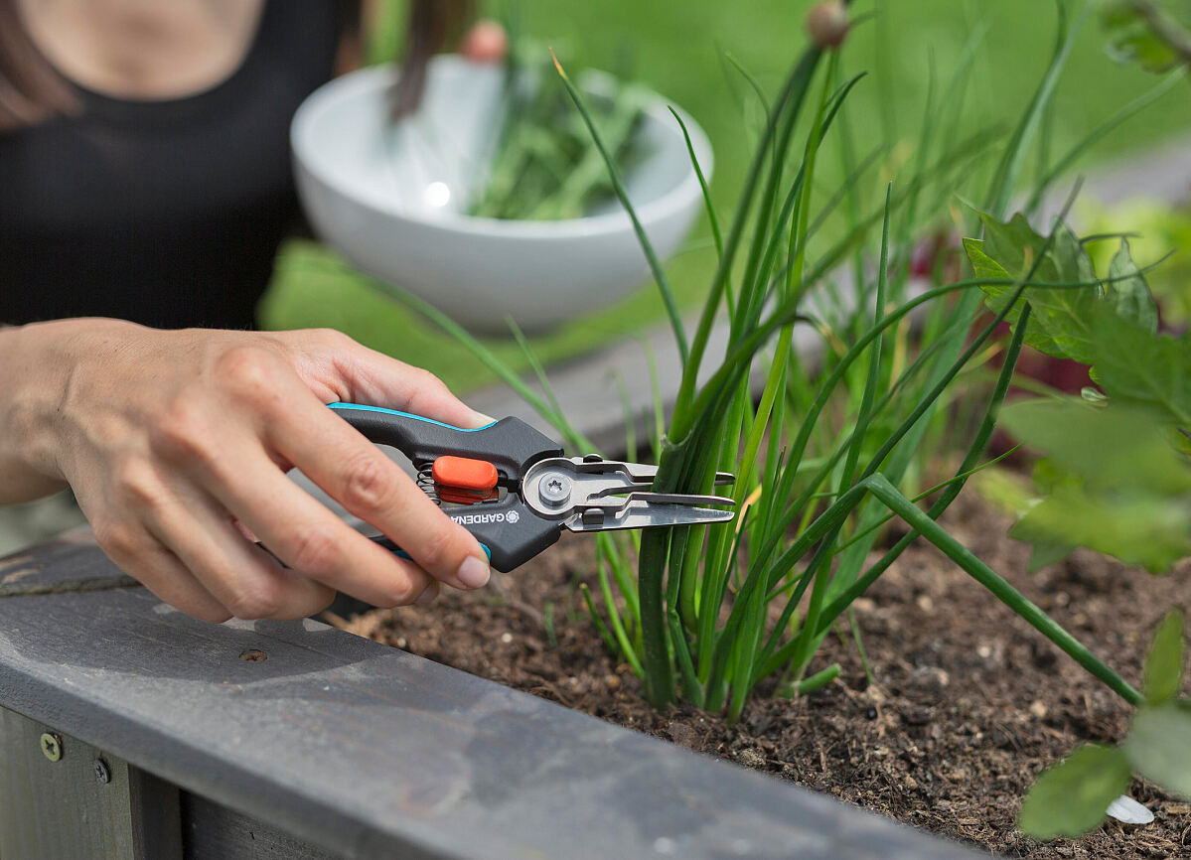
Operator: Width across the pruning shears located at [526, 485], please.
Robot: 4.9cm
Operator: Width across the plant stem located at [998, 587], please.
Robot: 0.5cm
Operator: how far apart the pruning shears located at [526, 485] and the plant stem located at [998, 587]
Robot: 16.6cm
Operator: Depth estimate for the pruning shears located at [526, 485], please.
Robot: 54.5cm
